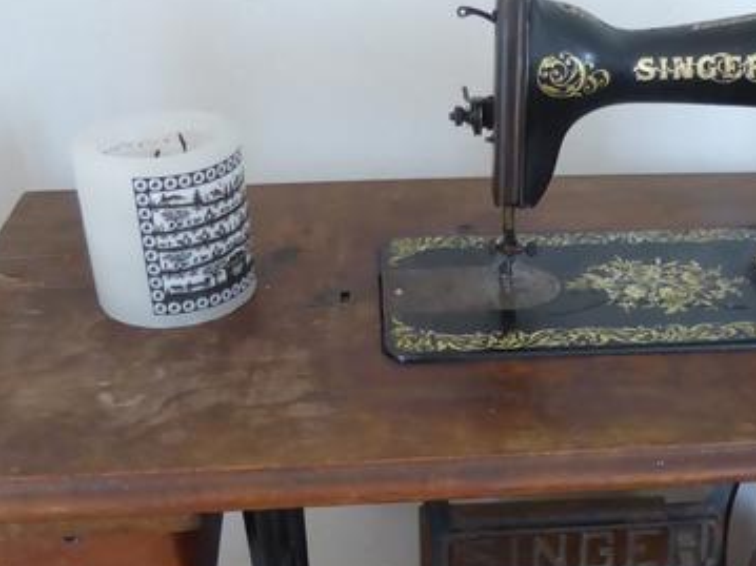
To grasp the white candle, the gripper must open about 97 millimetres.
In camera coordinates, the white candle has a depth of 964 millimetres.
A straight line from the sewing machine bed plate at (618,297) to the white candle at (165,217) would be 285 millimetres long.
